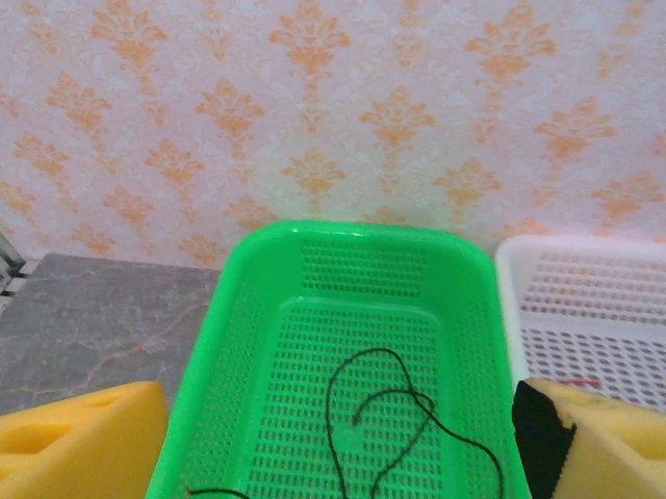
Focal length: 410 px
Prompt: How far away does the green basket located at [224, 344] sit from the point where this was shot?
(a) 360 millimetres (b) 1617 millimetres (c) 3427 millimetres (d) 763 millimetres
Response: a

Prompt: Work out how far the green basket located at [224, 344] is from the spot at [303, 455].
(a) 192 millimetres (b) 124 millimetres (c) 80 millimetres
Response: b

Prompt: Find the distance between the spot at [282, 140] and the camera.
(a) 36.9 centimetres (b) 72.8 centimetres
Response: a

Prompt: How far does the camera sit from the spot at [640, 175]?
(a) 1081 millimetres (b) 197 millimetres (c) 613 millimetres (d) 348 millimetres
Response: d

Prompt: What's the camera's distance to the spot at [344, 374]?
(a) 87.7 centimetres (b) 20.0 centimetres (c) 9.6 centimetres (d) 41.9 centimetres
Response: d

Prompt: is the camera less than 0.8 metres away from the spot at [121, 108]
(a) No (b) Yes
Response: b

